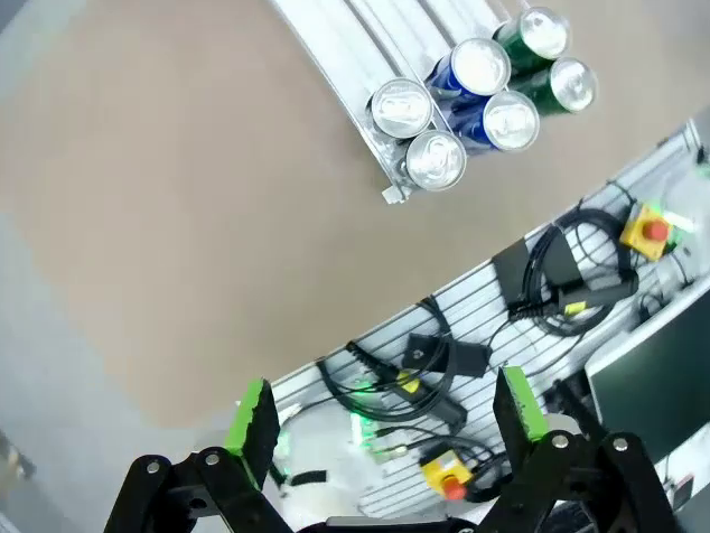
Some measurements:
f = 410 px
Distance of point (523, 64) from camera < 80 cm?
Yes
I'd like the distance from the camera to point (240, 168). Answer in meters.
It's roughly 0.45 m from the lens.
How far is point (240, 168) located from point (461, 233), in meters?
Approximately 0.27 m.
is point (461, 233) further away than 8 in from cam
Yes
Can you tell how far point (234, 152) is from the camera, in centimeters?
I'd estimate 45 cm.
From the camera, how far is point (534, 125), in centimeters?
Approximately 31 cm.
